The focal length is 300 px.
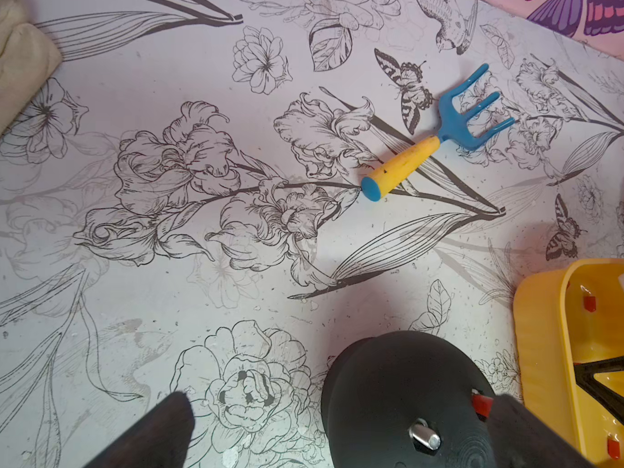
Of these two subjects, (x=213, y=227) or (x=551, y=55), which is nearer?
(x=213, y=227)

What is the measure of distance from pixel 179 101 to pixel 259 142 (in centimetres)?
7.0

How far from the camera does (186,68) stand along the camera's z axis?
0.277m

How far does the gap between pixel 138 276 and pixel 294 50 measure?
0.239 m

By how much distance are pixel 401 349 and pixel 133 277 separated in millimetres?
197

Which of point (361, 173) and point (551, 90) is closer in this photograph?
point (361, 173)

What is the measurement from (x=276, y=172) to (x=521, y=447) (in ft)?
0.808

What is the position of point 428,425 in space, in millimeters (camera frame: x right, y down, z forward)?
(63, 97, 157)

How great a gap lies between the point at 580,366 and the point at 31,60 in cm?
54.7

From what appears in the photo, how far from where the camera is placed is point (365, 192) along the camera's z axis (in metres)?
0.296

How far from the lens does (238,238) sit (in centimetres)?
26.1

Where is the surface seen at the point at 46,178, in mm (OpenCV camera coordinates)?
(-186, -36, 236)

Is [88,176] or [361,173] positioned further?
[361,173]

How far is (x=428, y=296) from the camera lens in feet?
0.974

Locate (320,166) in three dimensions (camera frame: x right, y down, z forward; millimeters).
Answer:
(9, -61, 292)

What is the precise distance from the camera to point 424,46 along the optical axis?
0.358 meters

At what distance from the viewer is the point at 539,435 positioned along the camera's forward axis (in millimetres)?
70

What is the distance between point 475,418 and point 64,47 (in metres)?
0.373

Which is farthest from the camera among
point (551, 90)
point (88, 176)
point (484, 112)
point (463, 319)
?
point (551, 90)

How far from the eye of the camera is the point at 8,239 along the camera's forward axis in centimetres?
22.3

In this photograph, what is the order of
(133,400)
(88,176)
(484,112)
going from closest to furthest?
(133,400), (88,176), (484,112)

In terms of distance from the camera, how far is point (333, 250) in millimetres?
280

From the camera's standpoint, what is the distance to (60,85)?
0.249 meters
